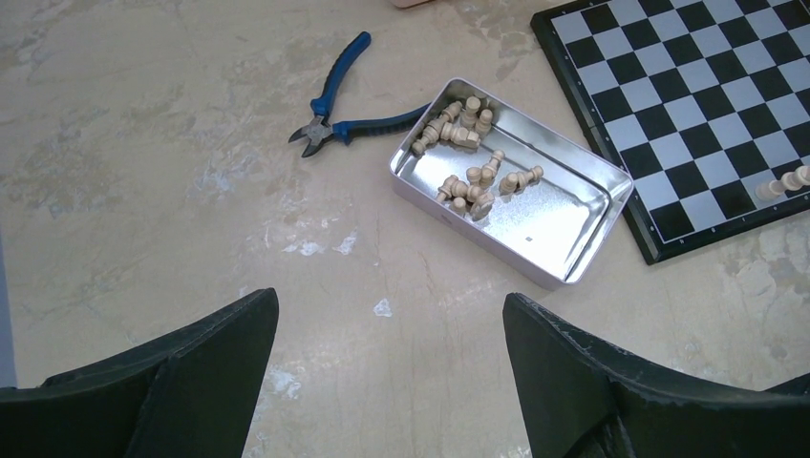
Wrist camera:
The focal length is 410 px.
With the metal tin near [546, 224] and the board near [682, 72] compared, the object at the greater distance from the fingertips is the board.
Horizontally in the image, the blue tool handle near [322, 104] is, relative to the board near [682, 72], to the left.
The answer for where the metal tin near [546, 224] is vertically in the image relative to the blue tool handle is down.
